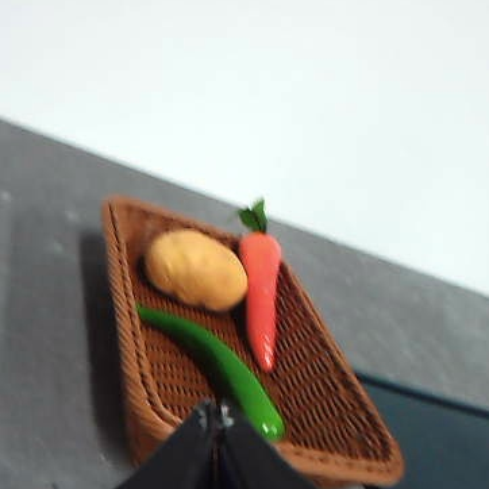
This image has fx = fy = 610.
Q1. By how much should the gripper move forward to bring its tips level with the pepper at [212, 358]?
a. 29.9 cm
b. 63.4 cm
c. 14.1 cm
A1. a

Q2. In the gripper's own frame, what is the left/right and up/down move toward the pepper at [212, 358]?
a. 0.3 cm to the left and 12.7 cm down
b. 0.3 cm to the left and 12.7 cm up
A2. a

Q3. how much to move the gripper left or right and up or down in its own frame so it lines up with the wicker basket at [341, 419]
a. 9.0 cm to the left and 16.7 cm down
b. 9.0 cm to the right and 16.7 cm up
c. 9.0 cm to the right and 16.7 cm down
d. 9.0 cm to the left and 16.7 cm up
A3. c

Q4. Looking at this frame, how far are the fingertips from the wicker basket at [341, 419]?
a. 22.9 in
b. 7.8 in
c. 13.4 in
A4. c

